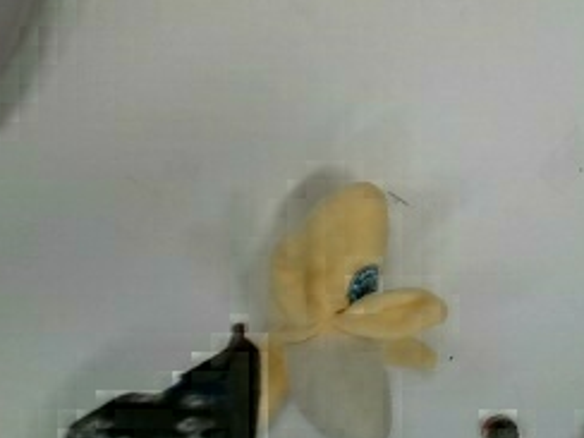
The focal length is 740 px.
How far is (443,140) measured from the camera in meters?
0.32

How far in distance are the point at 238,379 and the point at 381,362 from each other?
0.610 ft

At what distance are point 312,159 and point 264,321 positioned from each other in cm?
7.2

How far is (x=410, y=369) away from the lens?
30.8 cm

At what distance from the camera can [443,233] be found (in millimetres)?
313

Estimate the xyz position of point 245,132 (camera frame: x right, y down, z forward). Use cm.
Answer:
(-2.0, -3.7, 31.7)

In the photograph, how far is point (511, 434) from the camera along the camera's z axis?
0.30 m

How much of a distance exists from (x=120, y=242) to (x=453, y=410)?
15.6 centimetres

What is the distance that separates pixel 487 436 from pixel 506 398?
0.69 inches

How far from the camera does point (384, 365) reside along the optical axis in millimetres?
309

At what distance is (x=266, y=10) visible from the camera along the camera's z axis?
32.1 cm

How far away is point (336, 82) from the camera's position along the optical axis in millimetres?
319

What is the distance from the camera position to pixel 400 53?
1.051 feet

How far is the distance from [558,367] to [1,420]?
9.26 inches

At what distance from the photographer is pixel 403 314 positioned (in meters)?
0.29

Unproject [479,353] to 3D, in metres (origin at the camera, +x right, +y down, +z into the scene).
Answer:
(0.078, 0.056, 0.308)

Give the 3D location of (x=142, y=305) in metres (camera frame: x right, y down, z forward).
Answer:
(-0.064, 0.037, 0.313)

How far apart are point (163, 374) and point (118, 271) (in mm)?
48
